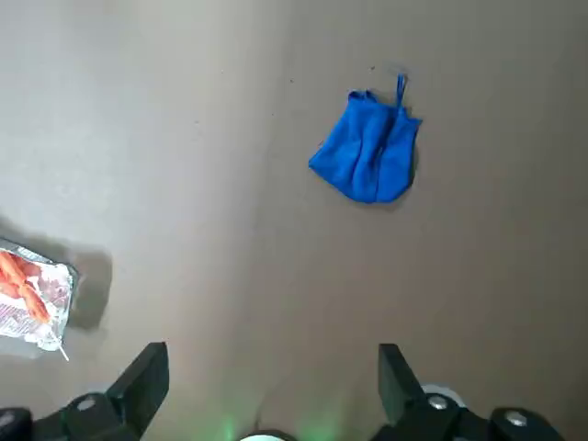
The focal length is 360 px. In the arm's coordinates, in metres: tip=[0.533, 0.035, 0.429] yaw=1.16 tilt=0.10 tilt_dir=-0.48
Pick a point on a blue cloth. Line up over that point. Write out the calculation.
Blue cloth: pixel (364, 158)
Spot straight below the gripper: (292, 198)
Error right in the picture ≈ 0.110 m
Error up in the picture ≈ 0.063 m
Picture right, in the arm's axes = (cos(yaw), sin(yaw)) = (cos(1.16), sin(1.16)) = (0.399, 0.917)
Picture up, in the arm's axes = (-sin(yaw), cos(yaw)) = (-0.917, 0.399)
Move = error right × picture right + error up × picture up = 0.110 × (0.399, 0.917) + 0.063 × (-0.917, 0.399) = (-0.014, 0.126) m
New position = tip + move = (0.533, 0.035) + (-0.014, 0.126) = (0.519, 0.161) m
Length of the move = √((-0.014)² + 0.126²) = 0.127 m
Lined up to begin with (within 0.02 m)? 0.127 ≥ 0.02, so no
